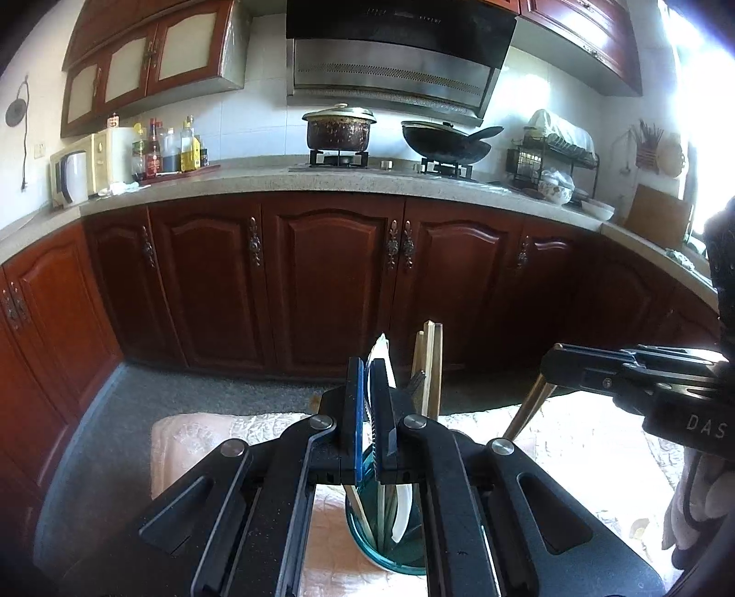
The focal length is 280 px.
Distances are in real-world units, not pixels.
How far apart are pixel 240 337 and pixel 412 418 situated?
38.22 inches

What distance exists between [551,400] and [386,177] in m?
0.63

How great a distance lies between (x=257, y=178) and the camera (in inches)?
26.34

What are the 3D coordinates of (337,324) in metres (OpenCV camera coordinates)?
(-0.086, 0.080, 0.932)

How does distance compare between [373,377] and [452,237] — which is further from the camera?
[452,237]

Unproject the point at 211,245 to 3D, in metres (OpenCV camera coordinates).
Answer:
(-0.463, -0.166, 0.762)

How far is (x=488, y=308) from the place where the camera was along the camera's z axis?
93.6 centimetres

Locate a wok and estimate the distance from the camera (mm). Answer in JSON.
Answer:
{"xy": [445, 143], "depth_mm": 807}

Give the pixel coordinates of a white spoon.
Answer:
[384, 351]

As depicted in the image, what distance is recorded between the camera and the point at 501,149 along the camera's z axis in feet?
3.76

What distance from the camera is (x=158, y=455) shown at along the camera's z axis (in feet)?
0.82

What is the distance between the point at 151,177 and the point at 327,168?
76.3cm

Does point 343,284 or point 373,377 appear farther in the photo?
point 343,284

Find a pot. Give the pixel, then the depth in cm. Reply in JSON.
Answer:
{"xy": [339, 128], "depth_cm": 77.3}

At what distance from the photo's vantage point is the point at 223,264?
79.6cm

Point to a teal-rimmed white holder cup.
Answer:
(385, 542)

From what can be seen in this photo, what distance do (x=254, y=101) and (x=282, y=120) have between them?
180mm

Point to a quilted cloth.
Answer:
[588,459]

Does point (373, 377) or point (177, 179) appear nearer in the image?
point (373, 377)

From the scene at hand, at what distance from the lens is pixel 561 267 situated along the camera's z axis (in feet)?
2.86

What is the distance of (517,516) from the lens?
4.2 cm

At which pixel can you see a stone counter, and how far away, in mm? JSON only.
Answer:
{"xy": [257, 176], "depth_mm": 666}

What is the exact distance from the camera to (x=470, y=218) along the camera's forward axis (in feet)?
2.54
